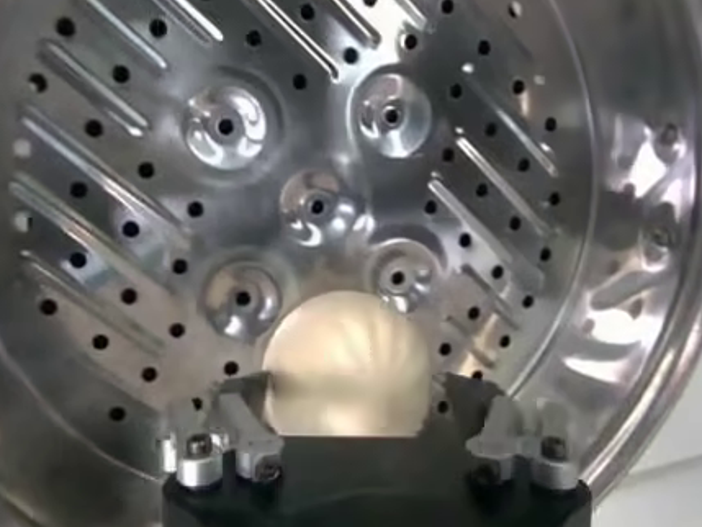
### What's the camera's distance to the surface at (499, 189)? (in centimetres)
Roughly 25.8 cm.

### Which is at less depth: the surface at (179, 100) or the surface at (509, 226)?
The surface at (179, 100).

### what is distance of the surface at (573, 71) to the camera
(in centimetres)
Roughly 25.2 cm.

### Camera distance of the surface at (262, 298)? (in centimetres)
Roughly 23.4 cm.

